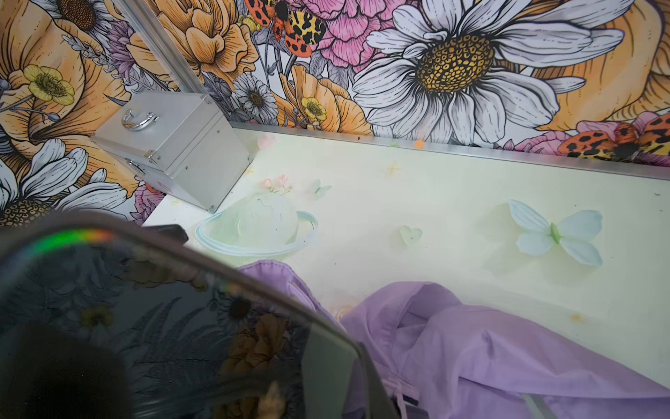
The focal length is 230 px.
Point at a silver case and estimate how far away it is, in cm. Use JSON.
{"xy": [189, 156], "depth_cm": 43.4}
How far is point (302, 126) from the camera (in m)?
0.602
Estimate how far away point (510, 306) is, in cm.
29.9
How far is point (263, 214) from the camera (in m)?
0.476
